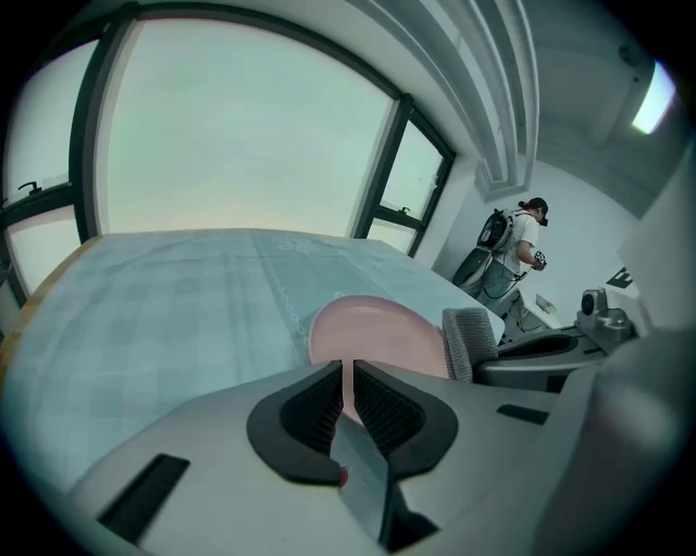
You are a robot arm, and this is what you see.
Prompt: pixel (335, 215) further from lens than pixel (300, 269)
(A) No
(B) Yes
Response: (B) Yes

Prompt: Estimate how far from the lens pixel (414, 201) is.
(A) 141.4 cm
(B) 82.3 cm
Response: (A) 141.4 cm

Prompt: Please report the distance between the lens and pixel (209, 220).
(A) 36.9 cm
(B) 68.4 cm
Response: (B) 68.4 cm

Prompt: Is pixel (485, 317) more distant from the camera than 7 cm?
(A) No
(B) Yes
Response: (B) Yes

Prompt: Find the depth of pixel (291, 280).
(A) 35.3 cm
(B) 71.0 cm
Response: (A) 35.3 cm

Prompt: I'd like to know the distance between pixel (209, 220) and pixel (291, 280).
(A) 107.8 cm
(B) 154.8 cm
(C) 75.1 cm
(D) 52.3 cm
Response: (C) 75.1 cm

